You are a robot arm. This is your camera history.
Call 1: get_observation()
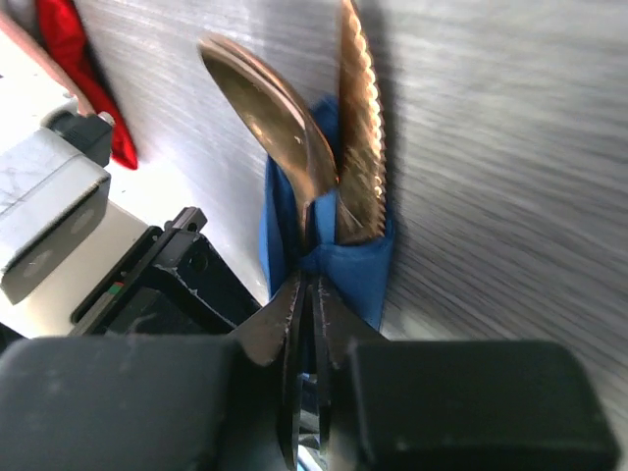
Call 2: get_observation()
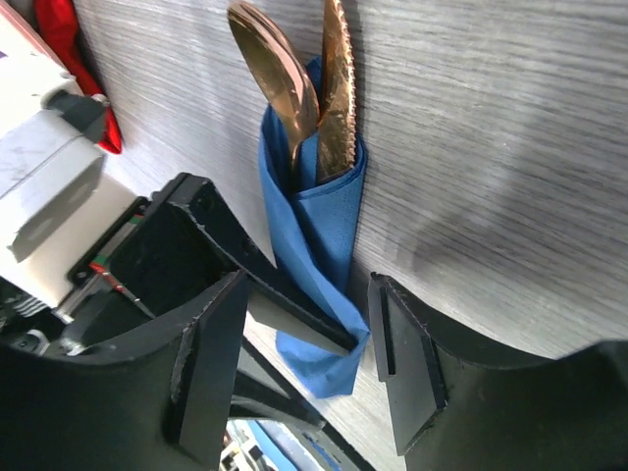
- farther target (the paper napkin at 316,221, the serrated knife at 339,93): The paper napkin
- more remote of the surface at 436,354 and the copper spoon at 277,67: The copper spoon at 277,67
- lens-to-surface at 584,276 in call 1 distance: 6.6 centimetres
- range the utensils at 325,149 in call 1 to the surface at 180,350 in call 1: 6.9 centimetres
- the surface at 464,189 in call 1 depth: 7.7 centimetres
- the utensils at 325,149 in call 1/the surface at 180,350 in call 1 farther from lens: The utensils at 325,149 in call 1
